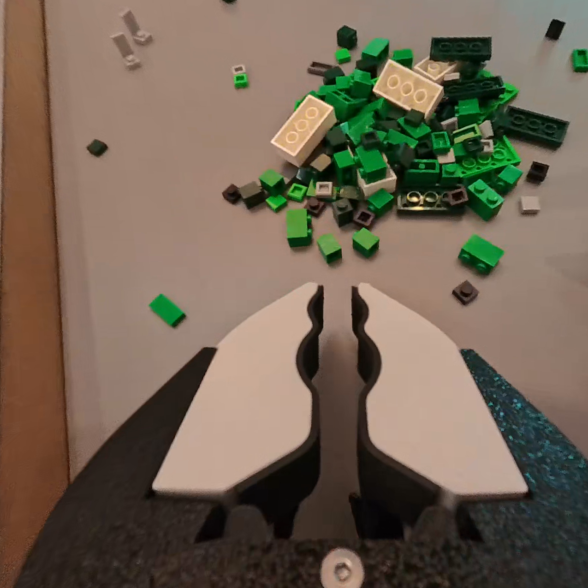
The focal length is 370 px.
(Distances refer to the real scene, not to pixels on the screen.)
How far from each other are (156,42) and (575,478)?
1.055ft

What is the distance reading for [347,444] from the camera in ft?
0.450

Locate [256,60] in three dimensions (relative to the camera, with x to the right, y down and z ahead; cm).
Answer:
(-2.1, -14.6, 24.7)

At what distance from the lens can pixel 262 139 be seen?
0.708ft

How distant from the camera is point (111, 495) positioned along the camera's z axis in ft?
0.212

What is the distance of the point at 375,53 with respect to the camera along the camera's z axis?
0.723 ft

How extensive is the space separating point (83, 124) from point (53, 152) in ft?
0.082

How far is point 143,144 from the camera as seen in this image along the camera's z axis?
0.749ft

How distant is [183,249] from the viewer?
0.626 feet

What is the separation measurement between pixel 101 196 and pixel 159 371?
0.355ft

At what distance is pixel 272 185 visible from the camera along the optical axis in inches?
7.28

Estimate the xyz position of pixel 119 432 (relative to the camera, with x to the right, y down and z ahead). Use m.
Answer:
(-0.033, 0.028, 0.076)

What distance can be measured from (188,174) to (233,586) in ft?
0.655

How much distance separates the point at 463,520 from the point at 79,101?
11.63 inches

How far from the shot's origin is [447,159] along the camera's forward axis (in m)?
0.175

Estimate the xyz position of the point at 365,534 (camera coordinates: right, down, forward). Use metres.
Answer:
(0.025, 0.084, 0.122)

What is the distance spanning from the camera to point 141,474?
2.66 inches
